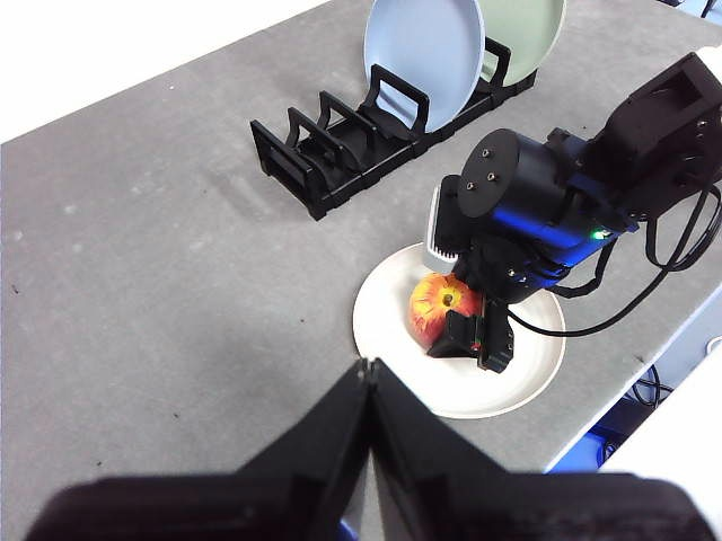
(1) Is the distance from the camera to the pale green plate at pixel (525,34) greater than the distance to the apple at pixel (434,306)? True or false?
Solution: True
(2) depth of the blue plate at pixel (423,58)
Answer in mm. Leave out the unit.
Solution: 650
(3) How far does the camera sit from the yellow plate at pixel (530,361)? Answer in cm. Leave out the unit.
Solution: 47.9
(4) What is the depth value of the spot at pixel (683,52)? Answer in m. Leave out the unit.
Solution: 0.769
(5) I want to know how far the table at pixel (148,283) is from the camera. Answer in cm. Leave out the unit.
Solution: 56.6
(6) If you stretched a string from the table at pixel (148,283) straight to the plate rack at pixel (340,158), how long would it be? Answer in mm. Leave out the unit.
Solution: 257
